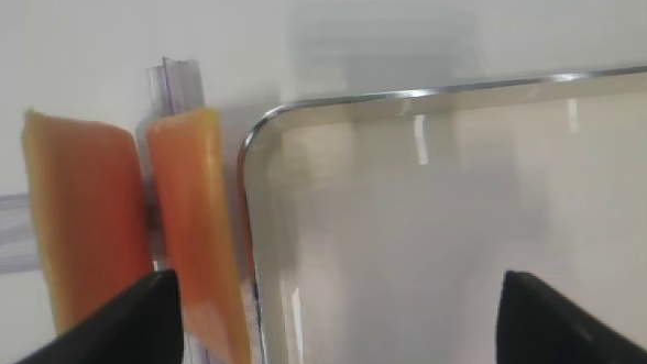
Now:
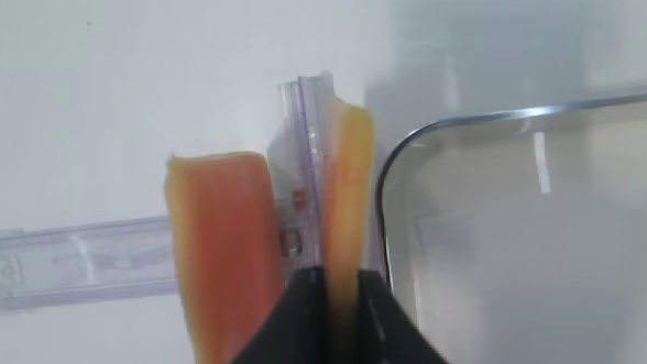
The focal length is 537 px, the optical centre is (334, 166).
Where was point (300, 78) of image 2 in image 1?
[165, 60]
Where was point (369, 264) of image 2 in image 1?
[231, 235]
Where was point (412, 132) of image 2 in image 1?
[270, 116]
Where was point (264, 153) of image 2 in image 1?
[132, 132]
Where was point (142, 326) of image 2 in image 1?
[1, 304]
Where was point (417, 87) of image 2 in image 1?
[275, 76]
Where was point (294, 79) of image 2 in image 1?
[160, 62]
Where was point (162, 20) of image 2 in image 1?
[30, 1]
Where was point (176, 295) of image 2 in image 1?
[38, 272]
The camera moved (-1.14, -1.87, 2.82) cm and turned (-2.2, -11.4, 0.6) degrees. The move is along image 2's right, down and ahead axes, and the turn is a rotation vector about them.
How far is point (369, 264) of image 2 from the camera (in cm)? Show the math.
Same point in image 1: (231, 235)
Lens distortion: small
Corrected for the turn = (231, 235) rotated by (2.2, 11.4, -0.6) degrees = (340, 214)
Shift in y = 214 − 264 = -50 px
Pixels from centre = 214 − 166 = 48 px
Depth = (focal length × move down − pixels from centre × move ahead) ÷ shift = (537 × (-1.87) − 48 × 2.82) ÷ (-50) = (-1004.19 − 135.36) ÷ (-50) = -1139.55 ÷ (-50) = 22.8 cm
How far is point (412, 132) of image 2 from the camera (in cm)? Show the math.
Same point in image 1: (270, 116)
Lens distortion: small
Corrected for the turn = (270, 116) rotated by (2.2, 11.4, -0.6) degrees = (377, 95)
Shift in y = 95 − 132 = -37 px
Pixels from centre = 95 − 166 = -71 px
Depth = (focal length × move down − pixels from centre × move ahead) ÷ shift = (537 × (-1.87) − (-71) × 2.82) ÷ (-37) = (-1004.19 − (-200.22)) ÷ (-37) = -803.97 ÷ (-37) = 21.7 cm
